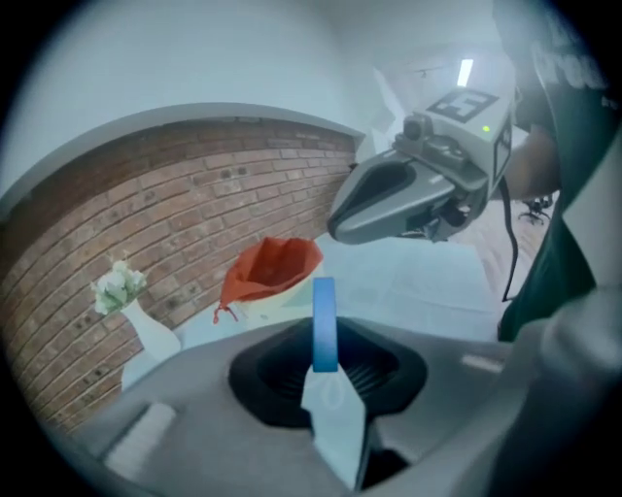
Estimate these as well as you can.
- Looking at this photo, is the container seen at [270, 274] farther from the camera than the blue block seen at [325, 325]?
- Yes
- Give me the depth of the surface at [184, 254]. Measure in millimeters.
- 414 millimeters.
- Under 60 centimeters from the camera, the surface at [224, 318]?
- Yes
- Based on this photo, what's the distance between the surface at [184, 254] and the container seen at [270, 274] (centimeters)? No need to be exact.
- Roughly 37 centimeters.
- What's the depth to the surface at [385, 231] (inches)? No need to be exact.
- Around 4 inches.
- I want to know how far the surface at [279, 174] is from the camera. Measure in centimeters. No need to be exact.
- Somewhere near 67 centimeters.
